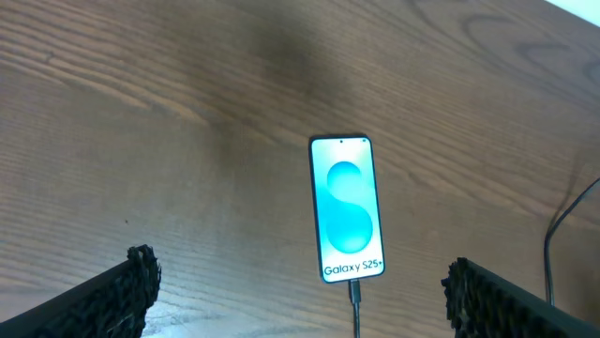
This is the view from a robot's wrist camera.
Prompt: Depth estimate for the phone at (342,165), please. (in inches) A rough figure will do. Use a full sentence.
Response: The estimated depth of the phone at (342,165) from the camera is 14 inches.

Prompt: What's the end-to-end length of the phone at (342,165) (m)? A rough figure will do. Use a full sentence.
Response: Based on the photo, the length of the phone at (342,165) is estimated at 0.16 meters.

